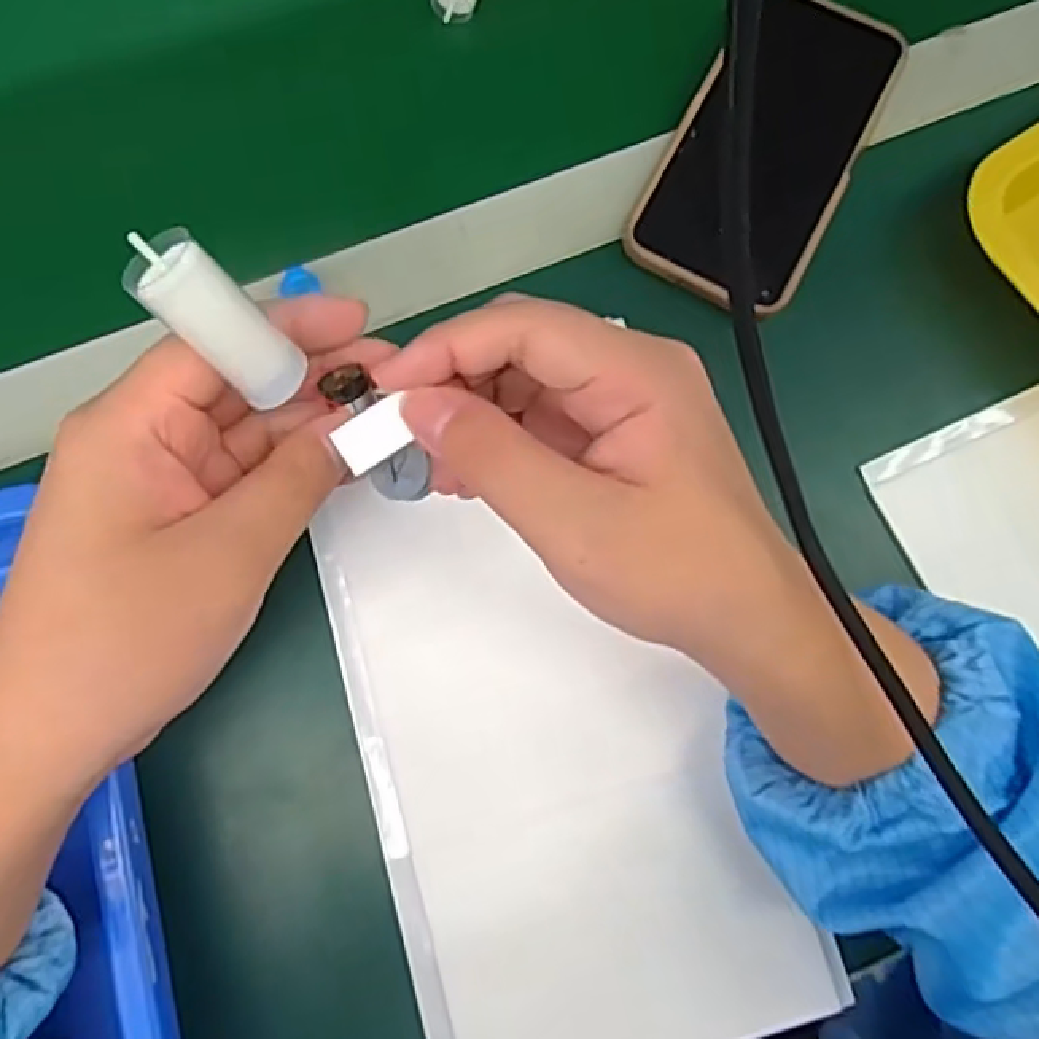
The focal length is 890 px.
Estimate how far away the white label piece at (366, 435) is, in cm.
26.5
